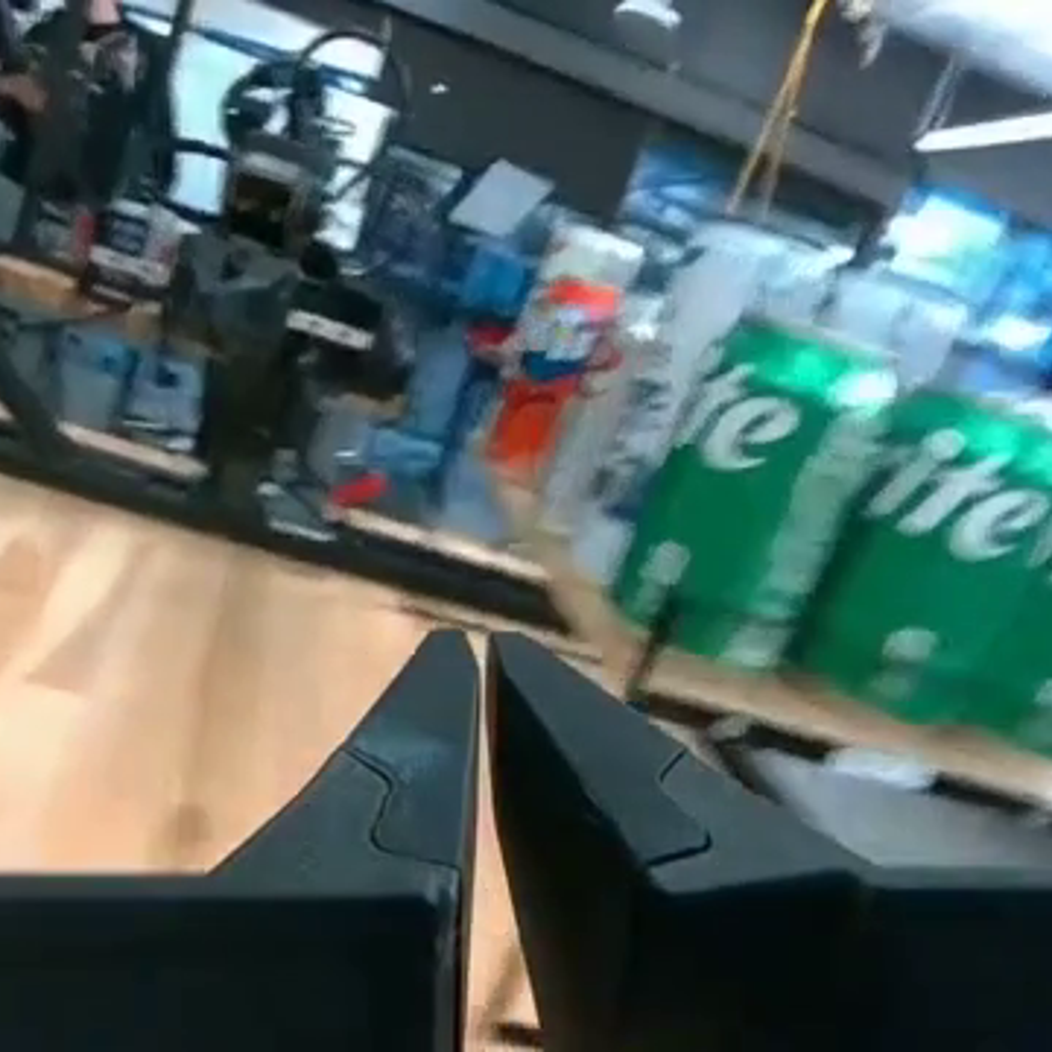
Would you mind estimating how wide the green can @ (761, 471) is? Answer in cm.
About 6.0 cm
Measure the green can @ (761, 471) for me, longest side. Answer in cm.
About 11.0 cm
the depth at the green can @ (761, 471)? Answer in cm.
About 30.3 cm
